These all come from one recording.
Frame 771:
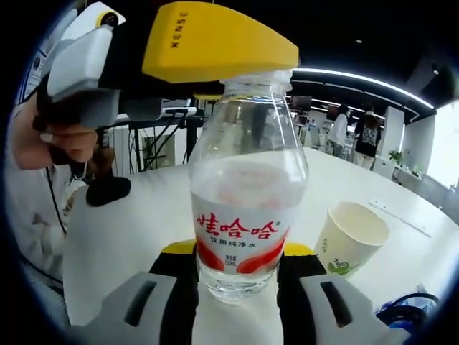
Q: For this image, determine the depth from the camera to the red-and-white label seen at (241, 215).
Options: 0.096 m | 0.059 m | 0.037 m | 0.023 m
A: 0.059 m
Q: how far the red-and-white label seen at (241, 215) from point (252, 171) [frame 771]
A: 0.018 m.
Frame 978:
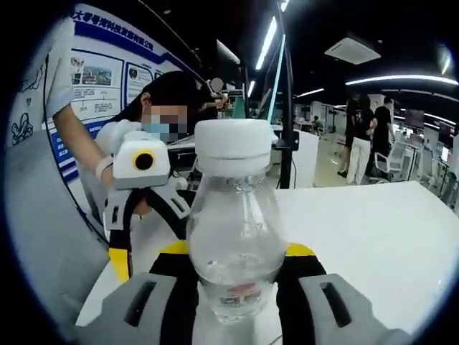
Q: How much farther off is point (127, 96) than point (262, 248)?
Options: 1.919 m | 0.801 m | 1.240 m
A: 1.240 m
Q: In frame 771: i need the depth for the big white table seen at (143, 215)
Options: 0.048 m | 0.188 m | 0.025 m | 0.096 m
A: 0.188 m
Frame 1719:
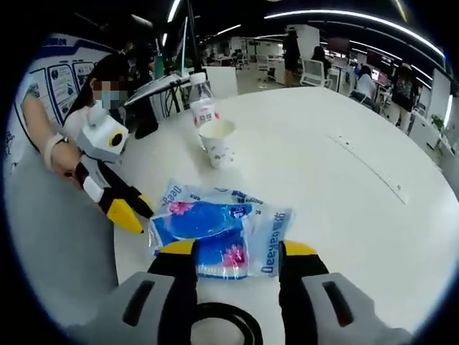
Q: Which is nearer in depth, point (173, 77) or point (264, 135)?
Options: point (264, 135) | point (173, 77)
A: point (264, 135)
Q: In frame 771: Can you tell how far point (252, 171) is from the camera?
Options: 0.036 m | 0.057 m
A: 0.057 m
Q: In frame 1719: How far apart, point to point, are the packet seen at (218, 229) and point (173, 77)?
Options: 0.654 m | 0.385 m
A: 0.654 m
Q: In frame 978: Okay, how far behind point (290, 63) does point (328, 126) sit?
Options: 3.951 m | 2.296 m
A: 3.951 m
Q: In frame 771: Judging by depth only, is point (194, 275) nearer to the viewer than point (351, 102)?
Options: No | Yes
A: Yes
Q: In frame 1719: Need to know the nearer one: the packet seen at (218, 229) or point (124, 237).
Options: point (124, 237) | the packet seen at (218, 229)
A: the packet seen at (218, 229)
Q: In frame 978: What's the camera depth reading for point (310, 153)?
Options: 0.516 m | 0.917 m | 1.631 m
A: 1.631 m
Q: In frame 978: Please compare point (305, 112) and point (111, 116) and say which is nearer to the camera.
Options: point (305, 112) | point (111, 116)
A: point (111, 116)
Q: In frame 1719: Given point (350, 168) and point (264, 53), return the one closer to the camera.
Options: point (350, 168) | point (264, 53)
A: point (350, 168)
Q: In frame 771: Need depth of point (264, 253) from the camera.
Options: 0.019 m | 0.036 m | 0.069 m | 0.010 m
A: 0.069 m
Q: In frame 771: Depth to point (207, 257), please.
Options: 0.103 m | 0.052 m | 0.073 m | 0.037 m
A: 0.073 m
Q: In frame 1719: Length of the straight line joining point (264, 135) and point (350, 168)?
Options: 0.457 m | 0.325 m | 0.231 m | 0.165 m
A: 0.231 m
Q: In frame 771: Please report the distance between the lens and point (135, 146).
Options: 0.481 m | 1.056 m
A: 1.056 m
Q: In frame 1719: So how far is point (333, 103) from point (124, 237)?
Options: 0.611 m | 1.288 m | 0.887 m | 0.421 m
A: 0.887 m
